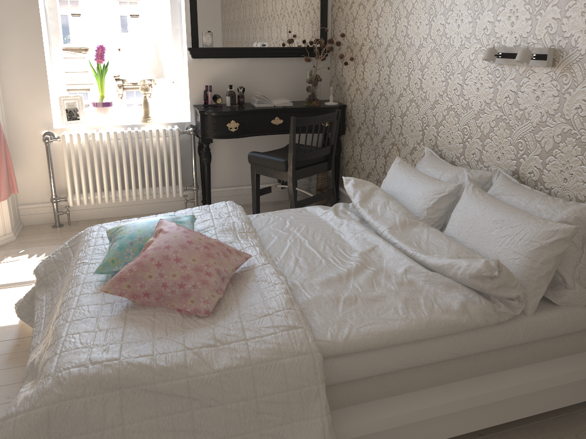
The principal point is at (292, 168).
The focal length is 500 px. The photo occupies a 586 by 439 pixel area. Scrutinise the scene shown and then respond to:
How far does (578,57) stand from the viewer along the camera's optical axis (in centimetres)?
181

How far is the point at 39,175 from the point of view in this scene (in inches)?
141

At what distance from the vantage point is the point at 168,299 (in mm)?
1535

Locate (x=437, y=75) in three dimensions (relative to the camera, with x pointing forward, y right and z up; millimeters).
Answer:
(2646, 757, 488)

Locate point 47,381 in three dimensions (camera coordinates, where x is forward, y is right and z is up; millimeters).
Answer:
(1228, -598, -518)

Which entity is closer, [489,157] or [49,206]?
[489,157]

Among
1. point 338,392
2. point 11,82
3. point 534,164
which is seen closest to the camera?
point 338,392

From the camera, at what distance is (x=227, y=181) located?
4.02 metres

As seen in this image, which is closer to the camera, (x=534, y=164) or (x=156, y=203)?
(x=534, y=164)

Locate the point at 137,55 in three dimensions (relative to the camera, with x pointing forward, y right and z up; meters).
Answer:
(3.54, -1.09, 0.79)

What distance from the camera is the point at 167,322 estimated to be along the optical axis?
1.46 m

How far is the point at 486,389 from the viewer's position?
4.98ft

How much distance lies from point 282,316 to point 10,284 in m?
2.04

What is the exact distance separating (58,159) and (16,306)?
1.61 metres

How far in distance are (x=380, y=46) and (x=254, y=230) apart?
5.57 feet

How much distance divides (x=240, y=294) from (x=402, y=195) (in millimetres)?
1074

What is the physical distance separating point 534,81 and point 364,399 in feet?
4.53

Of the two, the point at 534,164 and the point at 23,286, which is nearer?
the point at 534,164

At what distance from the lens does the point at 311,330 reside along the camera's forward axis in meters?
1.41

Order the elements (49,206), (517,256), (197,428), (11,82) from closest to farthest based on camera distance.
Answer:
1. (197,428)
2. (517,256)
3. (11,82)
4. (49,206)

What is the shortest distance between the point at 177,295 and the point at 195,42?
256cm

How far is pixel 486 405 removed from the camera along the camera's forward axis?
1573 mm

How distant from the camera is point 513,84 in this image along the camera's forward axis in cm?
213
